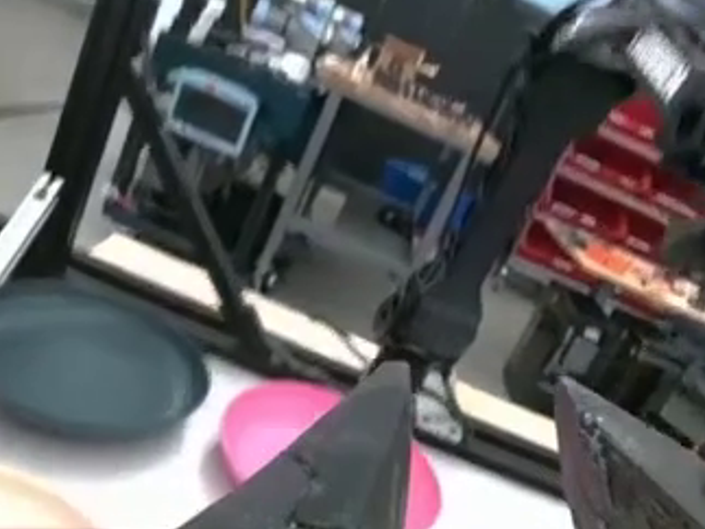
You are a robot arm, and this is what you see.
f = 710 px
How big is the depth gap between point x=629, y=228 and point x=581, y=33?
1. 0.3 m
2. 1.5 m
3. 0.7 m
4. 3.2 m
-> 4
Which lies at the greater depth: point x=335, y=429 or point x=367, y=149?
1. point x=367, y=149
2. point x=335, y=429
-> 1
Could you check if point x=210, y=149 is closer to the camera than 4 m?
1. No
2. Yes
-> 2
